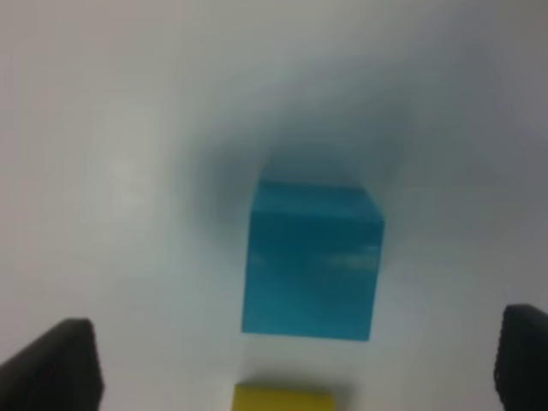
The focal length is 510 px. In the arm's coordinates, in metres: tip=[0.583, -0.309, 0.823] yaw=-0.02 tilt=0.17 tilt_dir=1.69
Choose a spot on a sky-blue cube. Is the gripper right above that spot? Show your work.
Sky-blue cube: at (313, 260)
Where the gripper would land: (290, 284)
Offset right in the picture ≈ 0.007 m
Offset up in the picture ≈ 0.007 m
Picture right, in the arm's axes = (cos(yaw), sin(yaw)) = (cos(-0.02), sin(-0.02)) = (1.000, -0.020)
Picture up, in the arm's axes = (-sin(yaw), cos(yaw)) = (0.020, 1.000)
Move = offset right · picture right + offset up · picture up = 0.007 · (1.000, -0.020) + 0.007 · (0.020, 1.000) = (0.007, 0.007) m
Goal = tip + move = (0.583, -0.309) + (0.007, 0.007) = (0.590, -0.302) m
Distance to move = √(0.007² + 0.007²) = 0.010 m
Lined up (within 0.02 m)? 0.010 < 0.02, so yes
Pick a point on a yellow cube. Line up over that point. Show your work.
Yellow cube: at (284, 399)
Where the gripper would land: (290, 284)
Offset right in the picture ≈ -0.002 m
Offset up in the picture ≈ -0.063 m
Picture right, in the arm's axes = (cos(yaw), sin(yaw)) = (cos(-0.02), sin(-0.02)) = (1.000, -0.020)
Picture up, in the arm's axes = (-sin(yaw), cos(yaw)) = (0.020, 1.000)
Move = offset right · picture right + offset up · picture up = -0.002 · (1.000, -0.020) + (-0.063) · (0.020, 1.000) = (-0.003, -0.063) m
Goal = tip + move = (0.583, -0.309) + (-0.003, -0.063) = (0.580, -0.372) m
Distance to move = √((-0.003)² + (-0.063)²) = 0.063 m
Lined up before moving (within 0.02 m)? 0.063 ≥ 0.02, so no
